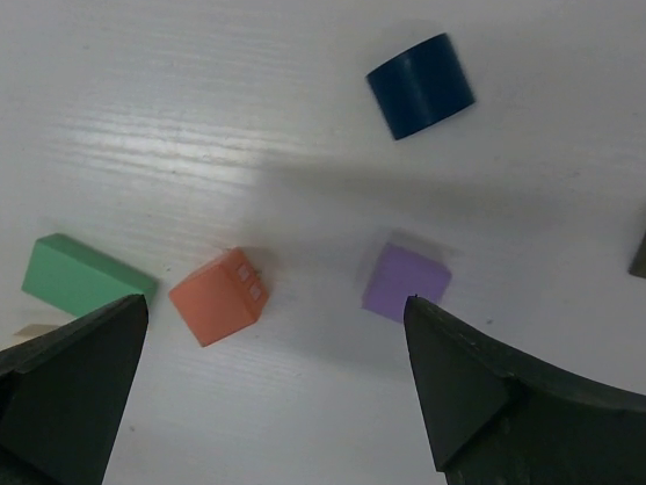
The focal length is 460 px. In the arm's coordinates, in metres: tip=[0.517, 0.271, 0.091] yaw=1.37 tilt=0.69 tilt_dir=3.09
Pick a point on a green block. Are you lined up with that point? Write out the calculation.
Green block: pixel (70, 275)
Spot straight below the gripper: (298, 261)
Gap right in the image ≈ -0.108 m
Gap up in the image ≈ -0.007 m
Image right, in the arm's axes = (cos(yaw), sin(yaw)) = (cos(1.37), sin(1.37)) = (0.199, 0.980)
Image up, in the arm's axes = (-sin(yaw), cos(yaw)) = (-0.980, 0.199)
Move = gap right · image right + gap up · image up = -0.108 · (0.199, 0.980) + (-0.007) · (-0.980, 0.199) = (-0.015, -0.107) m
New position = tip + move = (0.517, 0.271) + (-0.015, -0.107) = (0.502, 0.164) m
Distance to move = √((-0.015)² + (-0.107)²) = 0.108 m
Lined up (within 0.02 m)? 0.108 ≥ 0.02, so no
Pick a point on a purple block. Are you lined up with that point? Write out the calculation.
Purple block: pixel (405, 274)
Spot straight below the gripper: (298, 261)
Gap right in the image ≈ 0.047 m
Gap up in the image ≈ -0.002 m
Image right, in the arm's axes = (cos(yaw), sin(yaw)) = (cos(1.37), sin(1.37)) = (0.199, 0.980)
Image up, in the arm's axes = (-sin(yaw), cos(yaw)) = (-0.980, 0.199)
Move = gap right · image right + gap up · image up = 0.047 · (0.199, 0.980) + (-0.002) · (-0.980, 0.199) = (0.011, 0.046) m
New position = tip + move = (0.517, 0.271) + (0.011, 0.046) = (0.528, 0.317) m
Distance to move = √(0.011² + 0.046²) = 0.047 m
Lined up (within 0.02 m)? 0.047 ≥ 0.02, so no
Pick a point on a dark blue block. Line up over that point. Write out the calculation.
Dark blue block: pixel (421, 88)
Spot straight below the gripper: (298, 261)
Gap right in the image ≈ 0.050 m
Gap up in the image ≈ 0.074 m
Image right, in the arm's axes = (cos(yaw), sin(yaw)) = (cos(1.37), sin(1.37)) = (0.199, 0.980)
Image up, in the arm's axes = (-sin(yaw), cos(yaw)) = (-0.980, 0.199)
Move = gap right · image right + gap up · image up = 0.050 · (0.199, 0.980) + 0.074 · (-0.980, 0.199) = (-0.063, 0.064) m
New position = tip + move = (0.517, 0.271) + (-0.063, 0.064) = (0.454, 0.335) m
Distance to move = √((-0.063)² + 0.064²) = 0.090 m
Lined up before the move (within 0.02 m)? 0.090 ≥ 0.02, so no
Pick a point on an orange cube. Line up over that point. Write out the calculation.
Orange cube: pixel (219, 298)
Spot straight below the gripper: (298, 261)
Gap right in the image ≈ -0.031 m
Gap up in the image ≈ -0.010 m
Image right, in the arm's axes = (cos(yaw), sin(yaw)) = (cos(1.37), sin(1.37)) = (0.199, 0.980)
Image up, in the arm's axes = (-sin(yaw), cos(yaw)) = (-0.980, 0.199)
Move = gap right · image right + gap up · image up = -0.031 · (0.199, 0.980) + (-0.010) · (-0.980, 0.199) = (0.004, -0.032) m
New position = tip + move = (0.517, 0.271) + (0.004, -0.032) = (0.521, 0.239) m
Distance to move = √(0.004² + (-0.032)²) = 0.032 m
Lined up before the move (within 0.02 m)? 0.032 ≥ 0.02, so no
